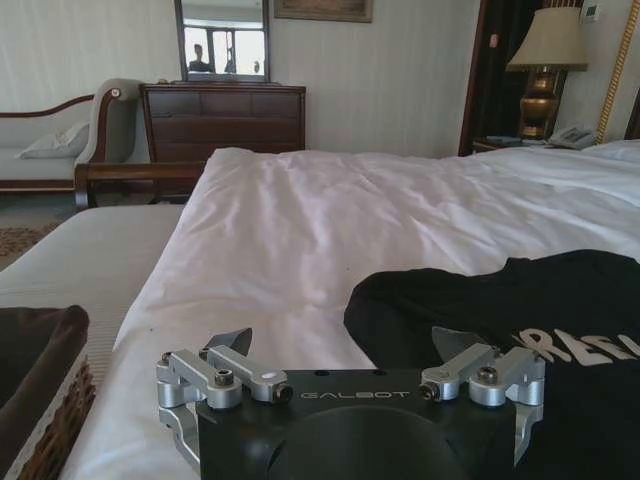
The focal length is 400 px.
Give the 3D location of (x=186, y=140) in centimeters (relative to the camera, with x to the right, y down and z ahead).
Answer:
(-97.3, -75.3, 282.4)

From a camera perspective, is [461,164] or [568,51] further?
[568,51]

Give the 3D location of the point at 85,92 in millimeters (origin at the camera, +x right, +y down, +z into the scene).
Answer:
(-1814, -1173, 2998)

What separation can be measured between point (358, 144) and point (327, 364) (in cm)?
334.8

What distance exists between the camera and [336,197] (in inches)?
35.95

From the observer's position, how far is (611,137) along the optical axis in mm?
2155

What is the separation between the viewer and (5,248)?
2.135m

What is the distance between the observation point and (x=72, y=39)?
9.386 feet

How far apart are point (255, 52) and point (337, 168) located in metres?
2.311

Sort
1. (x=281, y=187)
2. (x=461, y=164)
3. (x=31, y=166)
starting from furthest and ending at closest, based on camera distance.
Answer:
(x=31, y=166) → (x=461, y=164) → (x=281, y=187)

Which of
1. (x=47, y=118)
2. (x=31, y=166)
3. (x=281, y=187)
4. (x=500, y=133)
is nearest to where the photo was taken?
(x=281, y=187)

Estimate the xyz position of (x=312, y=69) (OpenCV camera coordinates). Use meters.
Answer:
(-0.077, -1.459, 3.259)

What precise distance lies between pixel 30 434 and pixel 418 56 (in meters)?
3.720

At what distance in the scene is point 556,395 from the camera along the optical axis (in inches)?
13.57

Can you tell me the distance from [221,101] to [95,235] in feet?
6.290

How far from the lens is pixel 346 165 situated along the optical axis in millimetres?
1369

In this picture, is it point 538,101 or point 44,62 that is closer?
point 538,101

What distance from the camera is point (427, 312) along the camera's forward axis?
0.453m

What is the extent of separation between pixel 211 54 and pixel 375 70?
4.441ft

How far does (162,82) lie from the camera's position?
276.3 cm

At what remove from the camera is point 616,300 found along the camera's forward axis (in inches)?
19.17

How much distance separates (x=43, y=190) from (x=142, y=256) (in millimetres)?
2040

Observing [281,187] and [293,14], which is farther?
[293,14]
